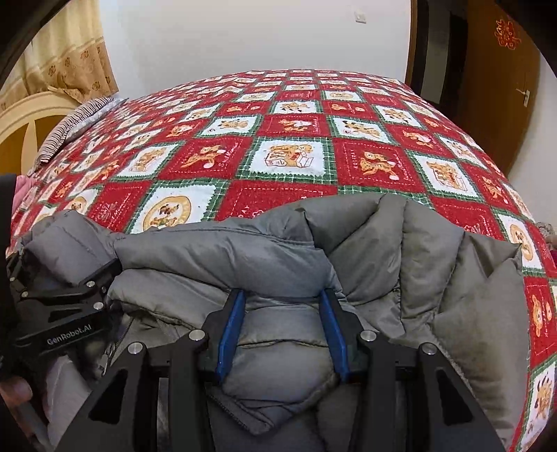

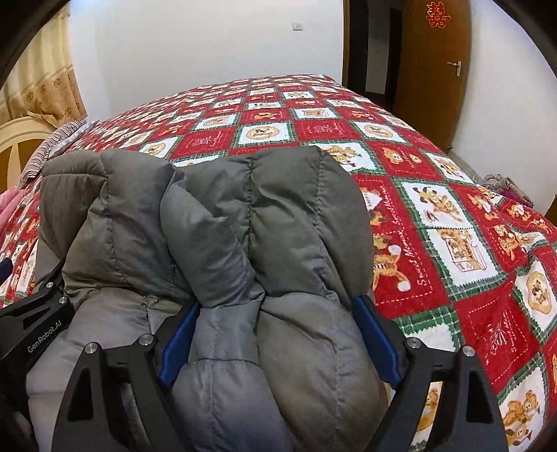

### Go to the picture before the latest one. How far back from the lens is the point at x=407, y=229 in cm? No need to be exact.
The depth is 11 cm.

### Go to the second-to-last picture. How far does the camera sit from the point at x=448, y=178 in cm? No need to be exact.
It's 20 cm away.

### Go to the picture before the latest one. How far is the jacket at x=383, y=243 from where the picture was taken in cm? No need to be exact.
Estimated at 11 cm.

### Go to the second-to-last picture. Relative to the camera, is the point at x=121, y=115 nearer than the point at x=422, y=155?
no

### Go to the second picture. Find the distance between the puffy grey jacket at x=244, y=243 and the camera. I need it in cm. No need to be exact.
It's roughly 10 cm from the lens.

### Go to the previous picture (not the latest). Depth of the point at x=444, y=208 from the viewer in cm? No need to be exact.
17 cm.

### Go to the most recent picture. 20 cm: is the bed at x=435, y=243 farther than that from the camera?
no

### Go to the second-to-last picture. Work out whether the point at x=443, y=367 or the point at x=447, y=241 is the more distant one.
The farther one is the point at x=447, y=241.

